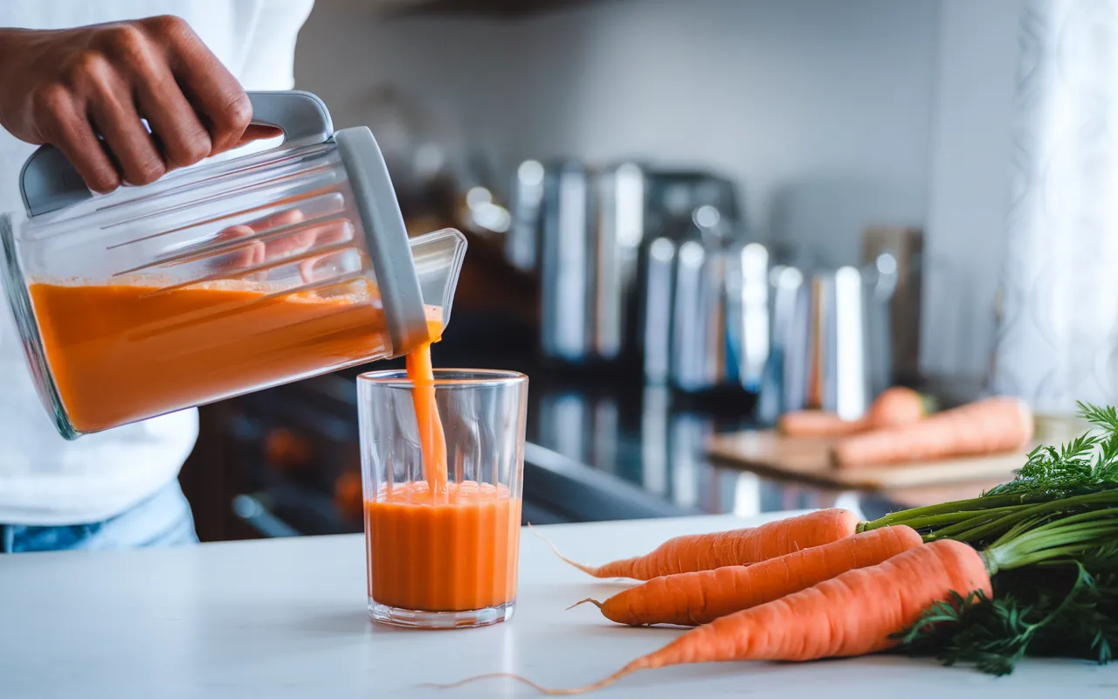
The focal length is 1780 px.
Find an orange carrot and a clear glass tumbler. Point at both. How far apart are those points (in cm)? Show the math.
Orange carrot: pixel (823, 615), depth ≈ 80.8 cm
Clear glass tumbler: pixel (450, 510), depth ≈ 85.9 cm
Difference across the image ≈ 17.8 cm
Depth difference = 85.9 - 80.8 = 5.1 cm
Distance = √(difference across the image² + depth difference²) = √(17.8² + 5.1²) = 18.5 cm
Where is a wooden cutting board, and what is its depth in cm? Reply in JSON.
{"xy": [822, 472], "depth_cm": 150.2}
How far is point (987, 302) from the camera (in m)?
1.809
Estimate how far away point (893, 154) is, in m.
1.969
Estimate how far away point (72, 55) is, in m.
0.828
